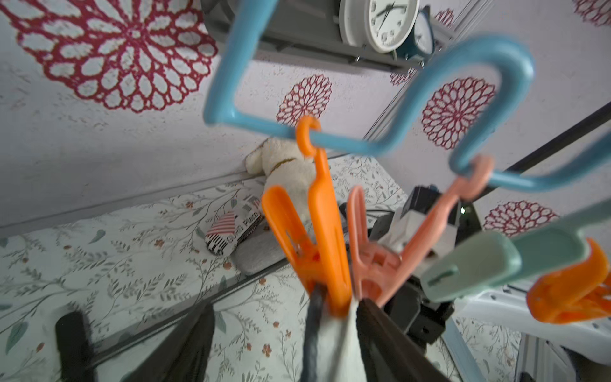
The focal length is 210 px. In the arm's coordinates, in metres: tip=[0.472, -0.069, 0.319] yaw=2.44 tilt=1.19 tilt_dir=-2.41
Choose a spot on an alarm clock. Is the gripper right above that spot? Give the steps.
Alarm clock: pixel (376, 23)
Spot straight below the gripper: (221, 360)
Gap right in the image ~ 0.116 m
Gap up in the image ~ 0.355 m
Image right, in the arm's axes = (cos(yaw), sin(yaw)) = (cos(2.44), sin(2.44)) = (-0.764, 0.645)
Image up, in the arm's axes = (-sin(yaw), cos(yaw)) = (-0.645, -0.764)
Move = gap right * image right + gap up * image up = 0.116 * (-0.764, 0.645) + 0.355 * (-0.645, -0.764) = (-0.318, -0.196) m
New position = tip + move = (0.472, -0.069) + (-0.318, -0.196) = (0.154, -0.265) m
Length of the move = sqrt((-0.318)**2 + (-0.196)**2) = 0.374 m
Lined up (within 0.02 m)? 0.374 >= 0.02, so no
